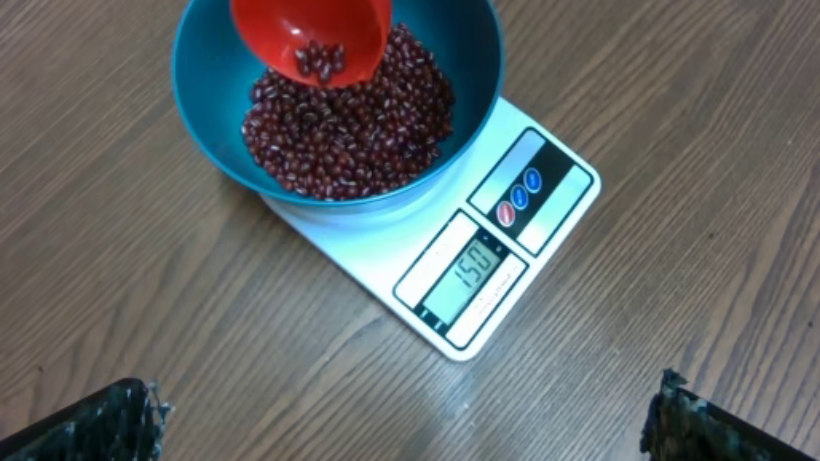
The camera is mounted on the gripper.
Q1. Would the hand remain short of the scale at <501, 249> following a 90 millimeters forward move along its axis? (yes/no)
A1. yes

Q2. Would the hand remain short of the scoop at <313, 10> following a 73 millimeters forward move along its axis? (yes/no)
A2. yes

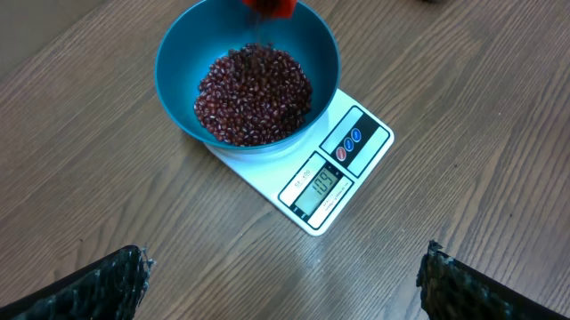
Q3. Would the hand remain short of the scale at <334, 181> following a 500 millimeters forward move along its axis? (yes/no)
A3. no

